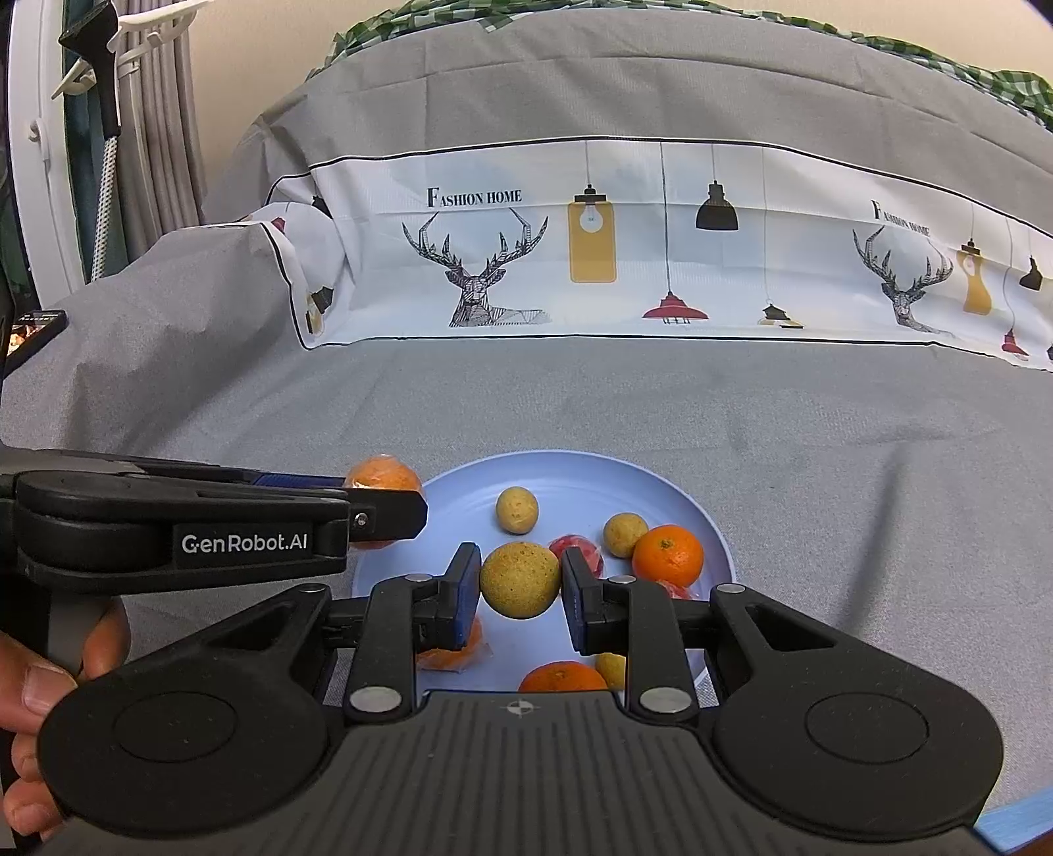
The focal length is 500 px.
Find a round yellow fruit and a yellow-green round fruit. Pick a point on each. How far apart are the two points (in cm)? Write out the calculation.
Round yellow fruit: pixel (623, 530), depth ≈ 27.1 cm
Yellow-green round fruit: pixel (520, 575), depth ≈ 12.7 cm
Offset across the image ≈ 6.0 cm
Depth offset = 27.1 − 12.7 = 14.4 cm
Distance = √(offset across the image² + depth offset²) = √(6.0² + 14.4²) = 15.6 cm
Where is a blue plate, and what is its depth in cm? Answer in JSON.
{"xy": [579, 488], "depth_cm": 31.8}
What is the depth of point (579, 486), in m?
0.319
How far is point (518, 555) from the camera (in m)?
0.132
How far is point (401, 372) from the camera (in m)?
0.493
